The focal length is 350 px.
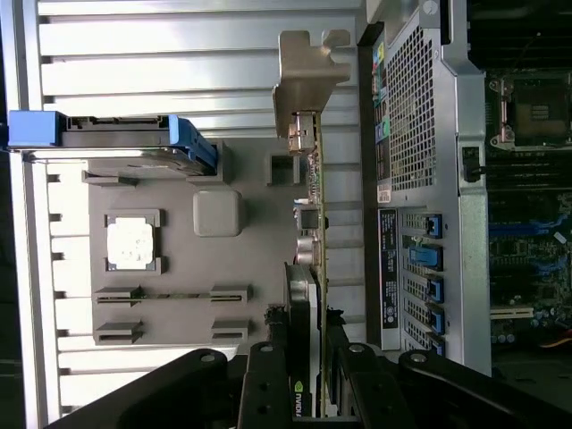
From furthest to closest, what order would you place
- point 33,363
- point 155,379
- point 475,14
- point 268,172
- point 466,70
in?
point 33,363, point 475,14, point 268,172, point 466,70, point 155,379

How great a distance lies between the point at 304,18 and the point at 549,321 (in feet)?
1.30

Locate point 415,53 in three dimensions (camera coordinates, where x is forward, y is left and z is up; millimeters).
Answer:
(249, -93, 118)

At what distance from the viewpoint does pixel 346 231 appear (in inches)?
14.35

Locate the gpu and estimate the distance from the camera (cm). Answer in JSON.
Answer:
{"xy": [310, 224], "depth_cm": 15.4}

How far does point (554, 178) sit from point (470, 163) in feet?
0.74

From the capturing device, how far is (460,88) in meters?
0.19

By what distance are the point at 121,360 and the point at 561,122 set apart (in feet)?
1.67

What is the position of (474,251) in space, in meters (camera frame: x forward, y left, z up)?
(0.197, -0.106, -0.018)

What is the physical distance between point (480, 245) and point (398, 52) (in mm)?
170

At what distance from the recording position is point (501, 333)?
13.78 inches

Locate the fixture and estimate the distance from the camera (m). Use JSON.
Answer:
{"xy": [259, 295], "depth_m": 0.358}

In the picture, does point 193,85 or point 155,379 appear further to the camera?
point 193,85

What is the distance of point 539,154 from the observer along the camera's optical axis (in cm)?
34.8

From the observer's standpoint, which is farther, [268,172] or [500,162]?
[500,162]

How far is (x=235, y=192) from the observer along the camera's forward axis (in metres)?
0.22

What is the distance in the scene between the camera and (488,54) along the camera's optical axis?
0.34m

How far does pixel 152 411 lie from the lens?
0.08 metres

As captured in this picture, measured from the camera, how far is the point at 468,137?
0.20 metres
